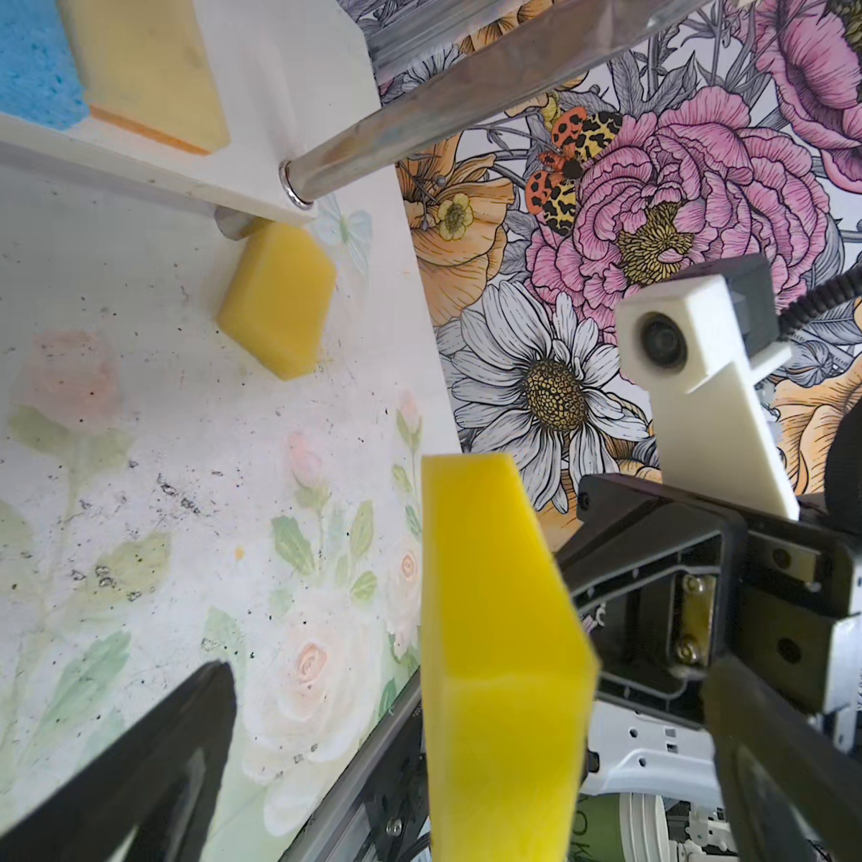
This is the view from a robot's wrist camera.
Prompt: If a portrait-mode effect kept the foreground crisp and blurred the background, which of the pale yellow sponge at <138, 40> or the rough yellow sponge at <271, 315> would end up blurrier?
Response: The rough yellow sponge

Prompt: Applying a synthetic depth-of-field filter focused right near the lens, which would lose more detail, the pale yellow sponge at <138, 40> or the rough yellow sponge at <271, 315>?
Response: The rough yellow sponge

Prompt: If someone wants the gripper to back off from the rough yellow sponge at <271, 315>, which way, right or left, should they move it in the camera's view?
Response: Right

